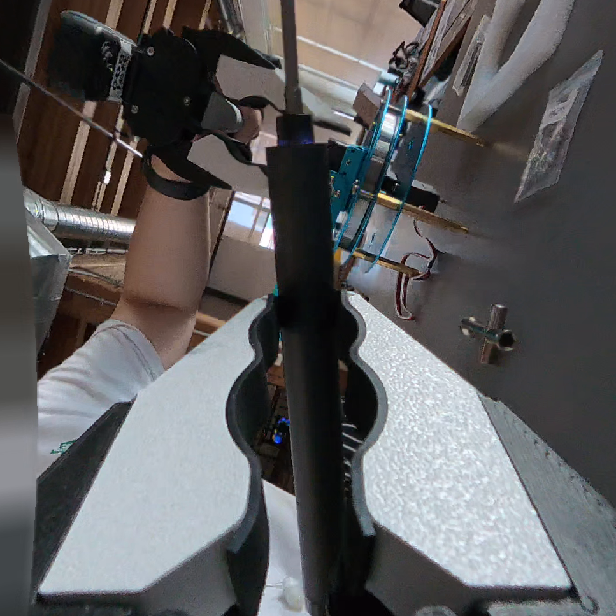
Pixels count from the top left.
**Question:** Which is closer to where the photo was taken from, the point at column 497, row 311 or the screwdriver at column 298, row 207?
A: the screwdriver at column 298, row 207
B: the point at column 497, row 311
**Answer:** A

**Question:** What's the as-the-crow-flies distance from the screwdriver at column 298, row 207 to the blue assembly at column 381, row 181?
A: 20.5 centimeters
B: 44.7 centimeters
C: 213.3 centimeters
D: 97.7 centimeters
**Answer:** A

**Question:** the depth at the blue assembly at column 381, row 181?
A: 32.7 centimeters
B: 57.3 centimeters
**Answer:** A

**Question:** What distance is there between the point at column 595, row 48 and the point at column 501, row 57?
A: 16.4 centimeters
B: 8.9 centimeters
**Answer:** A

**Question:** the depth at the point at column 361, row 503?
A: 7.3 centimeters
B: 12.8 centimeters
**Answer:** A

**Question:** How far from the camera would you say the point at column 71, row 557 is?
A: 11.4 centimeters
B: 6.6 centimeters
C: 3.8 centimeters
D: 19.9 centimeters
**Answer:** B

